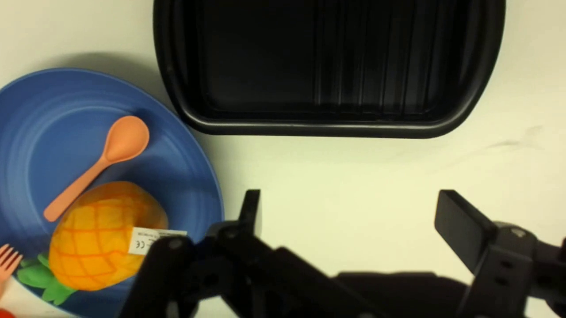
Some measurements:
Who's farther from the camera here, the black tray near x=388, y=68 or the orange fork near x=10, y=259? The orange fork
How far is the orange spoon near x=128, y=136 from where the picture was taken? 29.9 cm
